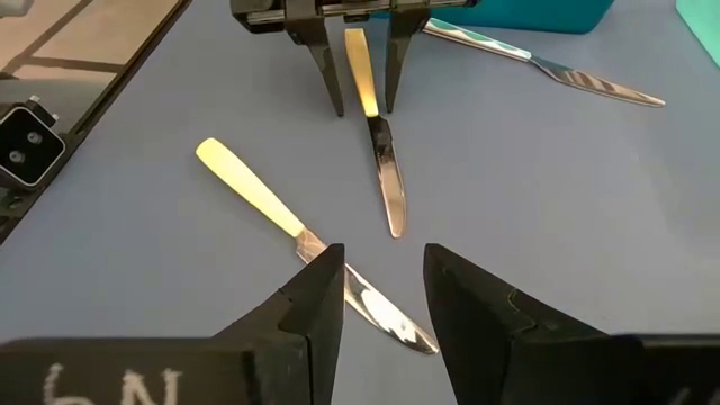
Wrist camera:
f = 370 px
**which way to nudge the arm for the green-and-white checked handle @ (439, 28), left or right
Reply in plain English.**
Compared with the jaws, the green-and-white checked handle @ (439, 28) is off to the right.

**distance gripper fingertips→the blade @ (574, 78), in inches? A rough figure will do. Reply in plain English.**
Straight-line range from the fingertips to the blade @ (574, 78): 12in.

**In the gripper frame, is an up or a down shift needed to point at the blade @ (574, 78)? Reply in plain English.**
To aim directly at the blade @ (574, 78), the end effector must shift, in its own frame, up.

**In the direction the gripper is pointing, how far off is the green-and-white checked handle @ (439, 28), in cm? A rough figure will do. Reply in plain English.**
Depth-wise, along the approach, the green-and-white checked handle @ (439, 28) lies in front of the fingers by 30cm.

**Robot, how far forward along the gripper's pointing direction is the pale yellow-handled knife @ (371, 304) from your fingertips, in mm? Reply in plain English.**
To be level with the pale yellow-handled knife @ (371, 304), the gripper must still advance 83mm.

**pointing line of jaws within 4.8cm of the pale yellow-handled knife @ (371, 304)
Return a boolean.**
False

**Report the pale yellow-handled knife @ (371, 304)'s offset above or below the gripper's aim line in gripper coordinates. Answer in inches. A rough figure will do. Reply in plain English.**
The gripper's vertical error to the pale yellow-handled knife @ (371, 304), expressed in its own frame, is 3in down.

